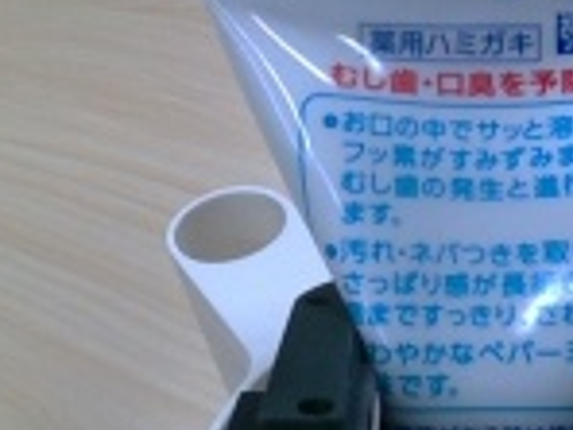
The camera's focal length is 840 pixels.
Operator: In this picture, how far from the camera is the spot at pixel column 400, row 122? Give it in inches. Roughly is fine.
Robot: ~3 in
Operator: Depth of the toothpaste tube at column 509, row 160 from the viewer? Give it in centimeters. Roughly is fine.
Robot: ~8 cm
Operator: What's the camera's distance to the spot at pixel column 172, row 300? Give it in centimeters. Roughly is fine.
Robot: ~29 cm
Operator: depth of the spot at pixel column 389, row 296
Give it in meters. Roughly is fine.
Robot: ~0.08 m
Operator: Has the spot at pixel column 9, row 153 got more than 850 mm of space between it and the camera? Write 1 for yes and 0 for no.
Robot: 0
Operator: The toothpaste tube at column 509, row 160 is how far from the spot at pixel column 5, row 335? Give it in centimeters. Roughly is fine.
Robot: ~24 cm
